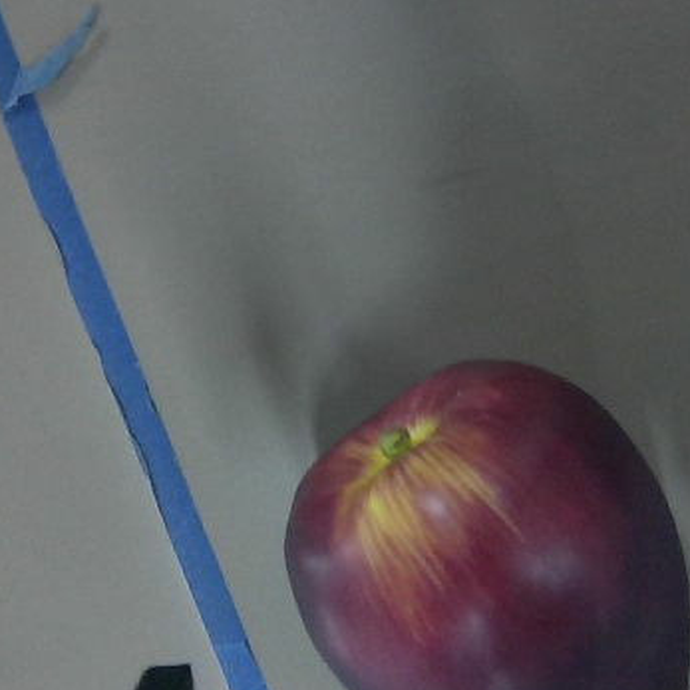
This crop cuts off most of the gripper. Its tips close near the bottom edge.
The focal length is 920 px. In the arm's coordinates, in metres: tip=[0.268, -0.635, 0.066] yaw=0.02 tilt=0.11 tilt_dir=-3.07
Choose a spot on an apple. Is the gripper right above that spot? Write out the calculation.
Apple: pixel (498, 571)
Spot straight below the gripper: (471, 671)
Error right in the picture: about 0.004 m
Error up in the picture: about 0.018 m
Picture right, in the arm's axes = (cos(yaw), sin(yaw)) = (cos(0.02), sin(0.02)) = (1.000, 0.020)
Picture up, in the arm's axes = (-sin(yaw), cos(yaw)) = (-0.020, 1.000)
Move = error right * picture right + error up * picture up = 0.004 * (1.000, 0.020) + 0.018 * (-0.020, 1.000) = (0.004, 0.018) m
Target = tip + move = (0.268, -0.635) + (0.004, 0.018) = (0.272, -0.617) m
Length of the move = sqrt(0.004^2 + 0.018^2) = 0.018 m
Lined up (within 0.02 m)? 0.018 < 0.02, so yes
